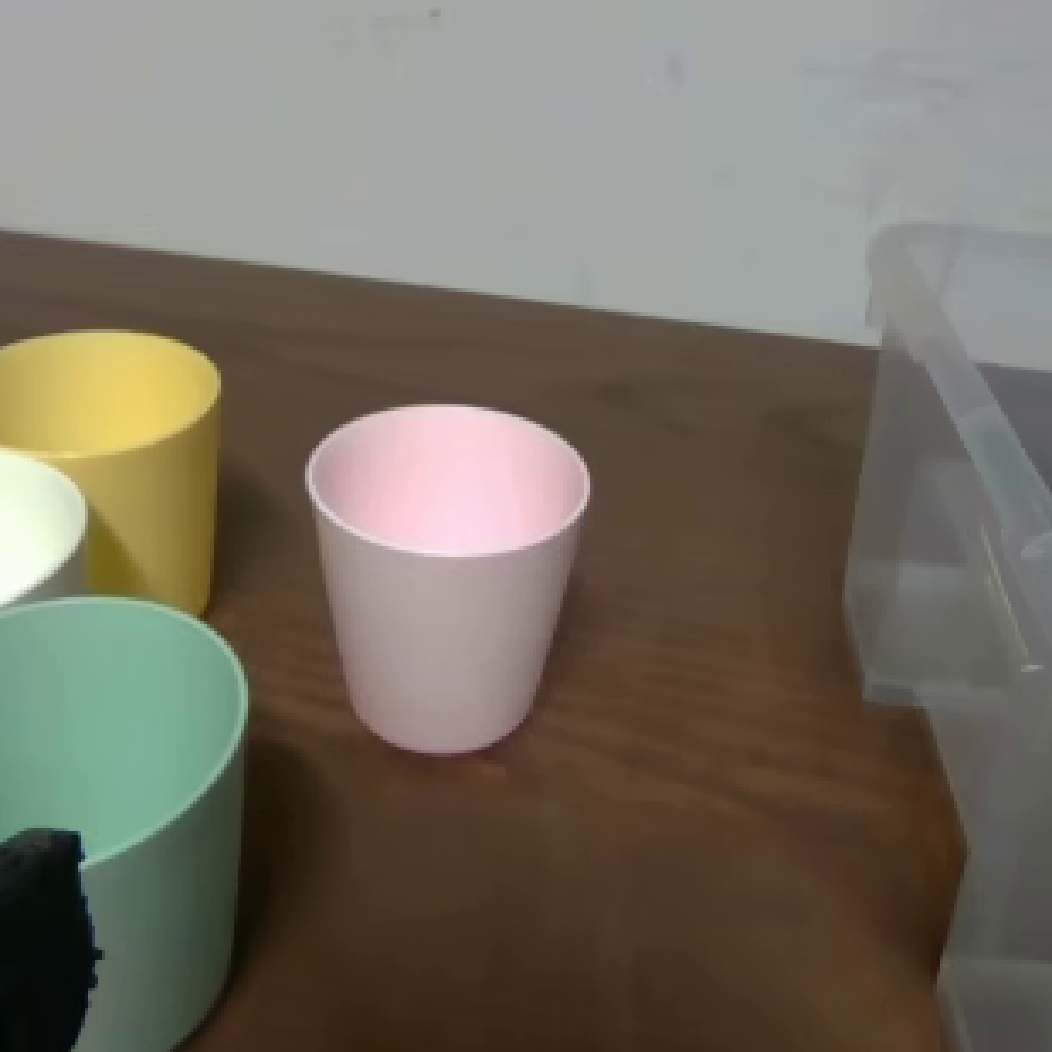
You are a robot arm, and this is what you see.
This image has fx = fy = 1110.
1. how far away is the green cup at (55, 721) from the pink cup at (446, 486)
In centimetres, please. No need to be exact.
approx. 13 centimetres
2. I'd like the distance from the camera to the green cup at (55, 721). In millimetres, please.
approx. 254 millimetres
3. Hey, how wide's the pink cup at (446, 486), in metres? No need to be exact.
approx. 0.07 metres
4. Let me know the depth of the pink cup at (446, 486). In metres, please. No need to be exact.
approx. 0.34 metres
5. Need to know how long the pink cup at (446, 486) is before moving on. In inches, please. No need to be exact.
approx. 4 inches
